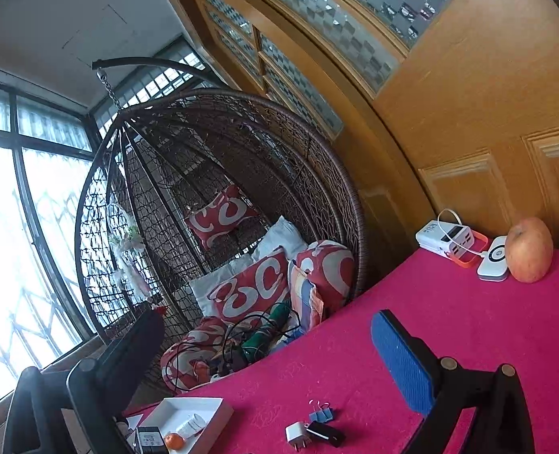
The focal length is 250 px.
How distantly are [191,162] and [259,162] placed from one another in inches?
12.45

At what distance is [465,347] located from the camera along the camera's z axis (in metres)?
0.218

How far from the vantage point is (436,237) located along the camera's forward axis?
0.441m

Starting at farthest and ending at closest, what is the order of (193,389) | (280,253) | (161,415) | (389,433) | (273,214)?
1. (273,214)
2. (280,253)
3. (193,389)
4. (161,415)
5. (389,433)

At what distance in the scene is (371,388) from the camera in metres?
0.272

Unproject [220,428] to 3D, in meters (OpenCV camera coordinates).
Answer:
(-0.105, 0.373, 0.340)

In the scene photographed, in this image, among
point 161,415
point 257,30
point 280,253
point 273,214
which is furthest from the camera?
point 273,214

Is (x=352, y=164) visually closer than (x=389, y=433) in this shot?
No

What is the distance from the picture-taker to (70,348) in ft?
2.248

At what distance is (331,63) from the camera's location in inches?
20.13

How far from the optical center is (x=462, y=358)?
20.7 cm

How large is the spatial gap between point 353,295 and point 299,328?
174 millimetres

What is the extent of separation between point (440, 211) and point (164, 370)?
2.839 feet

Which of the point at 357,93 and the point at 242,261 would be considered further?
the point at 242,261

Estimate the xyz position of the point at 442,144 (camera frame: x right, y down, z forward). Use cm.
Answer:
(30.7, -15.8, 37.6)

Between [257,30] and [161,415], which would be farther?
[257,30]

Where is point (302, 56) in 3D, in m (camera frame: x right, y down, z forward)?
(0.065, -0.451, 0.544)

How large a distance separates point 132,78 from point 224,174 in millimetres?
1743

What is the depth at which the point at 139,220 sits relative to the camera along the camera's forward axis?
1.007 meters

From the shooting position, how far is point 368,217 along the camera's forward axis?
0.888m

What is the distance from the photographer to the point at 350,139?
0.656 meters

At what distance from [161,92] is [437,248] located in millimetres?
2281

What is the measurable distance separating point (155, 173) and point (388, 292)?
1.033 metres
